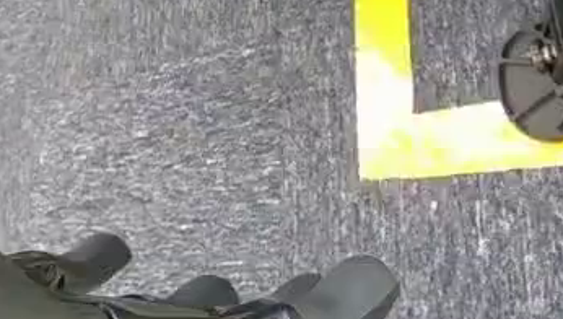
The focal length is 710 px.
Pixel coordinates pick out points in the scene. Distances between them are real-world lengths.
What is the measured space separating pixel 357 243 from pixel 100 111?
1.274ft

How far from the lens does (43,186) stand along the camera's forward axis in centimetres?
90.8

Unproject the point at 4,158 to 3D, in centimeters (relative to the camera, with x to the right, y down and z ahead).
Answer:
(-39.4, -0.1, 96.7)

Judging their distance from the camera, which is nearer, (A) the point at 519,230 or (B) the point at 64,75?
(A) the point at 519,230

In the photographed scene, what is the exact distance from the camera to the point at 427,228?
1.981 feet

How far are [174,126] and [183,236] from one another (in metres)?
0.123

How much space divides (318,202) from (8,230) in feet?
1.616

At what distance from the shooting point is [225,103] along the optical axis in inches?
29.37

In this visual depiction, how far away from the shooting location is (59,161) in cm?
89.7

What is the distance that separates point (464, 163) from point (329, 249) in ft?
0.479

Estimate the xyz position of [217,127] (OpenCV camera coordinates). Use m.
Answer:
(-0.070, -0.035, 0.748)

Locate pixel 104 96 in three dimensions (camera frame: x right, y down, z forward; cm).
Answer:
(-22.0, -7.8, 85.8)

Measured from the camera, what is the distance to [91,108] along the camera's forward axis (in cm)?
86.9

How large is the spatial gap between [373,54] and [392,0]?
52mm

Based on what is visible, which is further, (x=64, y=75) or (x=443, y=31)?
(x=64, y=75)

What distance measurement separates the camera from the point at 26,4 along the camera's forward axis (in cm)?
98.6

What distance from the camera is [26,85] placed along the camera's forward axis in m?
0.960

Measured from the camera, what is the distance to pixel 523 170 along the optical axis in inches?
22.22

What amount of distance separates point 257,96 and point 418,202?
20.4cm

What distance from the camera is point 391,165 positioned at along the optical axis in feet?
2.059

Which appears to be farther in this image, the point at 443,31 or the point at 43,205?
the point at 43,205
